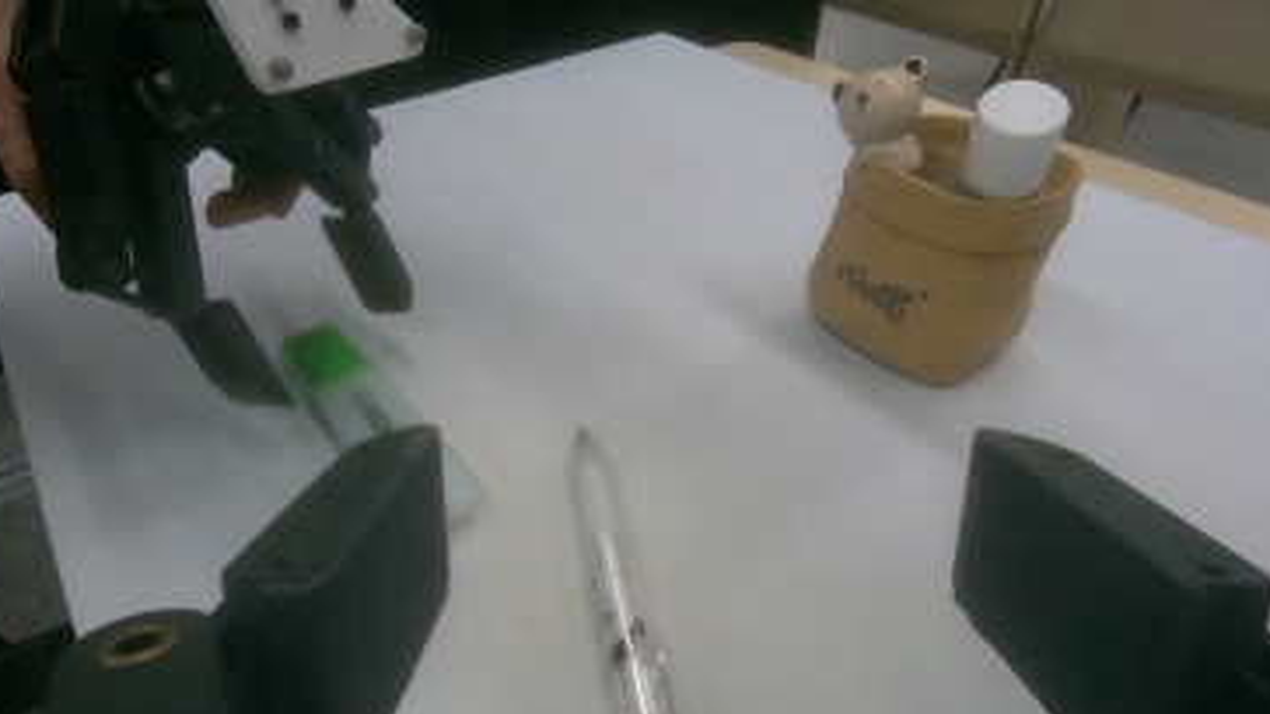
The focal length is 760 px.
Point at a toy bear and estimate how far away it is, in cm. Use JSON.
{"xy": [876, 96], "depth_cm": 25.3}
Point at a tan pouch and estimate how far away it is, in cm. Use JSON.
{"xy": [928, 260], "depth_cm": 26.2}
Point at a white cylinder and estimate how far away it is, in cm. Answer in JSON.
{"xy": [1023, 106], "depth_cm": 22.6}
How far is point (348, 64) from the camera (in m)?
0.217
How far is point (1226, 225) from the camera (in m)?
0.424
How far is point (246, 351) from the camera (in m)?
0.244
